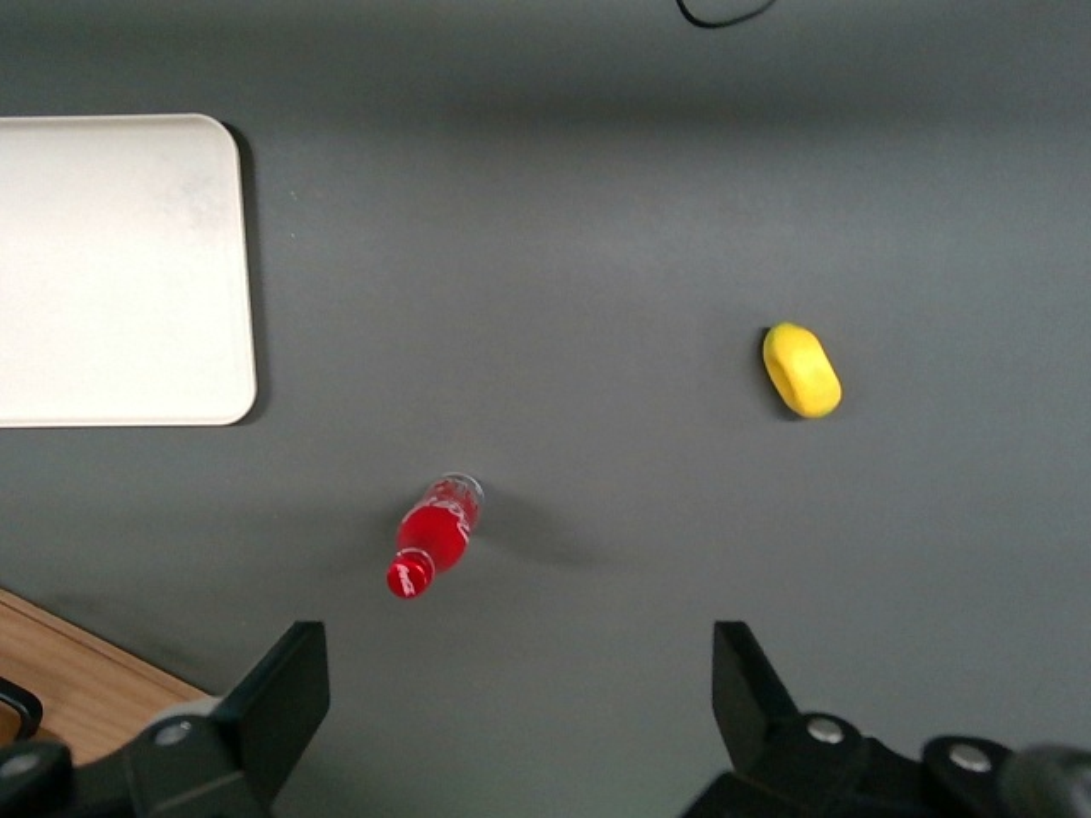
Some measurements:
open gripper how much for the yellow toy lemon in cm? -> 4.6cm, roughly.
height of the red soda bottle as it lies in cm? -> Its top is 19.1cm up.
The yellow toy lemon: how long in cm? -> About 8.3cm.
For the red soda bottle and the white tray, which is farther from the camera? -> The white tray, by depth.
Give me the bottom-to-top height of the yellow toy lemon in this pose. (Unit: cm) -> It's 5.4cm tall.
